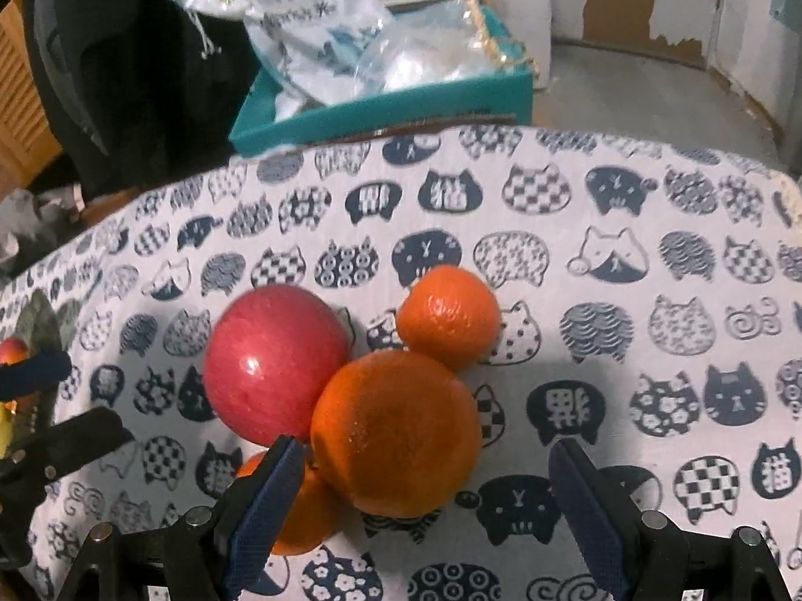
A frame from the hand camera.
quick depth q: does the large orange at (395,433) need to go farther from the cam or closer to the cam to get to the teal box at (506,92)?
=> Farther
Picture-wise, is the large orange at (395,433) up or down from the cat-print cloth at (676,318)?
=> Down
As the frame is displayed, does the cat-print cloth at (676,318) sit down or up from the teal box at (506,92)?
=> Down
